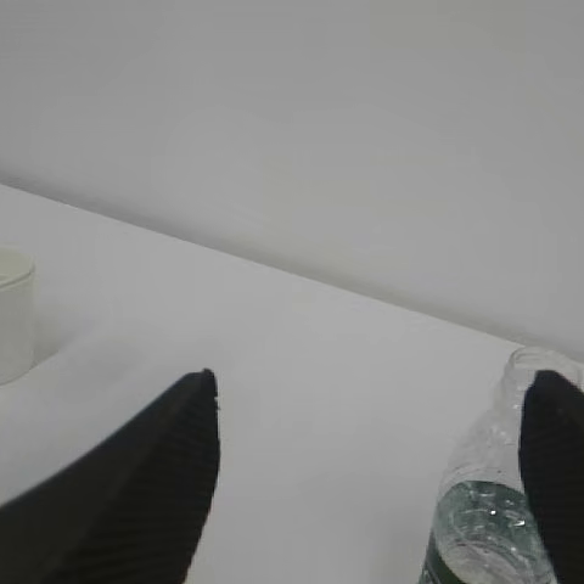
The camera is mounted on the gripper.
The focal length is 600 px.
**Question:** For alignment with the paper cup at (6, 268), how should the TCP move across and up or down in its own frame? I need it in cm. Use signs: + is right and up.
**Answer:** [-24.9, -10.2]

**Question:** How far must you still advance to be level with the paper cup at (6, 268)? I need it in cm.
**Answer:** 29.6

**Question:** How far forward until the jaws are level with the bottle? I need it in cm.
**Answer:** 8.4

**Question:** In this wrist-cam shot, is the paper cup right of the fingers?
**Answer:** Nope

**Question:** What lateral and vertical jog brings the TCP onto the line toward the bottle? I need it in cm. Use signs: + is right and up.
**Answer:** [+5.1, -13.8]

